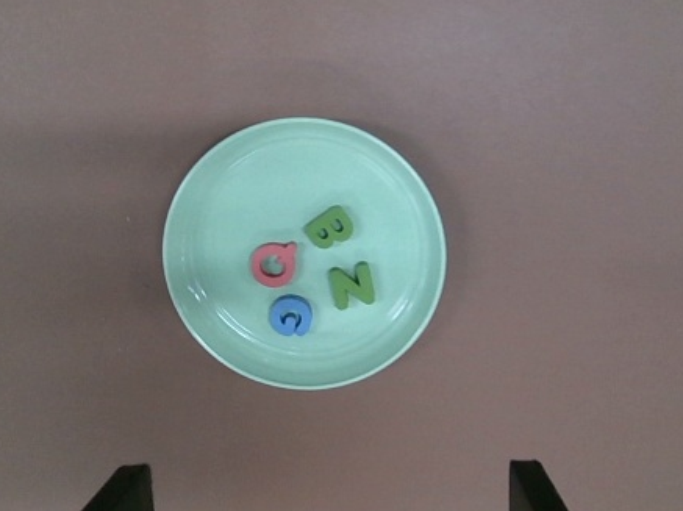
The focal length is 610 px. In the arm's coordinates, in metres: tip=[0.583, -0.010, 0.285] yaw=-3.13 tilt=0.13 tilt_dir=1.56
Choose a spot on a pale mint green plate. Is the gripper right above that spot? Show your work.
Pale mint green plate: at (253, 191)
Spot straight below the gripper: (352, 237)
Gap right in the image ≈ -0.069 m
Gap up in the image ≈ 0.035 m
Image right, in the arm's axes = (cos(yaw), sin(yaw)) = (cos(-3.13), sin(-3.13)) = (-1.000, -0.012)
Image up, in the arm's axes = (-sin(yaw), cos(yaw)) = (0.012, -1.000)
Move = gap right · image right + gap up · image up = -0.069 · (-1.000, -0.012) + 0.035 · (0.012, -1.000) = (0.069, -0.034) m
Goal = tip + move = (0.583, -0.010) + (0.069, -0.034) = (0.652, -0.044) m
Length of the move = √(0.069² + (-0.034)²) = 0.077 m
Lined up (within 0.02 m)? 0.077 ≥ 0.02, so no
